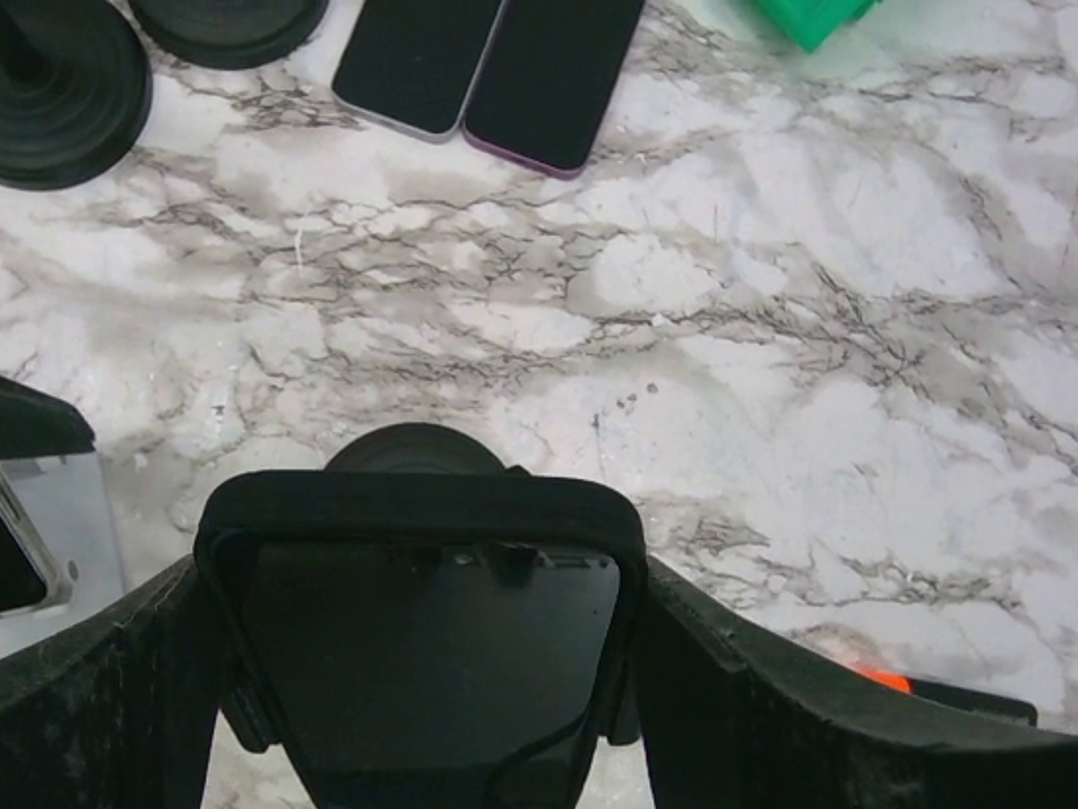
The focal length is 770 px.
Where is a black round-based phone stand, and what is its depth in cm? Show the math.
Position in the image: (216, 34)
Endpoints: (148, 34), (309, 34)
Size in the image = 309 - 148 = 161 px
True size ~ 8.4 cm
Distance from the camera = focal length * true size / size in the image = 770 * 8.4 / 161 = 40.2 cm
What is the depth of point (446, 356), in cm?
40.1
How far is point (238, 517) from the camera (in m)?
0.12
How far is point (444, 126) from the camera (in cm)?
40.4
